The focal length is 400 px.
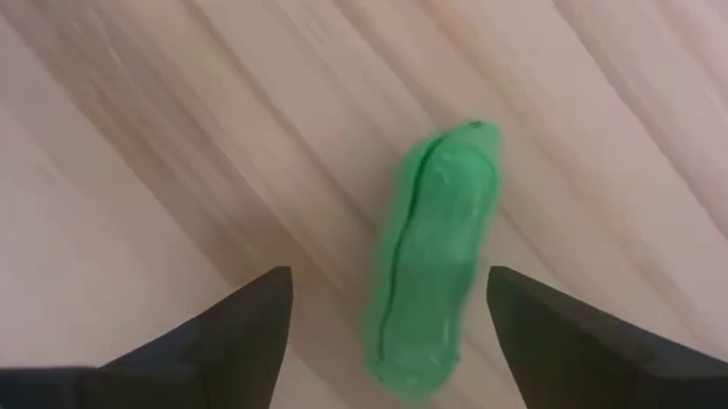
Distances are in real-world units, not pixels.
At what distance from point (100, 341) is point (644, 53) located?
215 mm

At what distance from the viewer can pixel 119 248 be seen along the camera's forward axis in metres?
0.136

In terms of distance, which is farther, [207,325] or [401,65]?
[401,65]

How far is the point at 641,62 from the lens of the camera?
13.8 cm

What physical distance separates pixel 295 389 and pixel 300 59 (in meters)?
0.116

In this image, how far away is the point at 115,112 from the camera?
0.134m

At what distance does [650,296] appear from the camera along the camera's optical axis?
14.4cm

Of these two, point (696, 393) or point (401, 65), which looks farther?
point (401, 65)

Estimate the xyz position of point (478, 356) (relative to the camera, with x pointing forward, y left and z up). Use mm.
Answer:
(143, -41, -55)

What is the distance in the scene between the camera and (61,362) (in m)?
0.138

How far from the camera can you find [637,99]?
0.456ft

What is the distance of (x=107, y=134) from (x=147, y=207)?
0.028 meters

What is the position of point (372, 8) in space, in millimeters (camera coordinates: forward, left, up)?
(134, -3, 66)

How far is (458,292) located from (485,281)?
30 millimetres

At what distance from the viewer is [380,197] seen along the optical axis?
13.8 centimetres

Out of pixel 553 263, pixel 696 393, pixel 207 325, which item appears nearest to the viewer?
pixel 696 393

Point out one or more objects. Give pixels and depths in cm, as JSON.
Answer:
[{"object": "green pod", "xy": [433, 260], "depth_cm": 11.3}]

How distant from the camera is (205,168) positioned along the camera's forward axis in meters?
0.136
